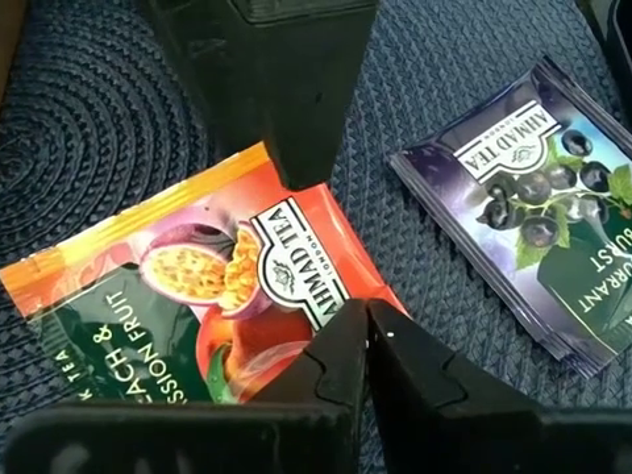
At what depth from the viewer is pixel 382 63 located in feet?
0.465

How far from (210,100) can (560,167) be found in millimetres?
98

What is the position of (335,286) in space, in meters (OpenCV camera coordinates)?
(0.005, 0.012, 0.108)

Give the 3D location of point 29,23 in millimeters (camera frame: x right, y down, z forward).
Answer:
(-98, -73, 148)

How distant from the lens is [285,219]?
0.109 meters

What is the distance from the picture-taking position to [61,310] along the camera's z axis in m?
0.098

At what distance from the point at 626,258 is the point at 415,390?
0.277 ft

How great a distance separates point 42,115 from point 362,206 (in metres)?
0.105

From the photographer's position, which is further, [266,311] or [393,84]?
[393,84]

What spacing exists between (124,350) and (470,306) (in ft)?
0.288

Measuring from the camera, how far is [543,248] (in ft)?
0.373

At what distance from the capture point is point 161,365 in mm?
99

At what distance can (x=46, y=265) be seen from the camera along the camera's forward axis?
99 millimetres

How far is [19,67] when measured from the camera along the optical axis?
0.142 metres

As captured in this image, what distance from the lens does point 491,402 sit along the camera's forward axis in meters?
0.058

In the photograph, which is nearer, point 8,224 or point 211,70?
point 211,70

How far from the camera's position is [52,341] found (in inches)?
3.82

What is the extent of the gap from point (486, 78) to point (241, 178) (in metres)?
0.089

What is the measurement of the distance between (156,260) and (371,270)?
2.11 inches

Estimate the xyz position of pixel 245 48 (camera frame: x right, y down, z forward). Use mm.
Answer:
(-12, -33, 74)

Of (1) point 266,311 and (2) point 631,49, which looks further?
(2) point 631,49
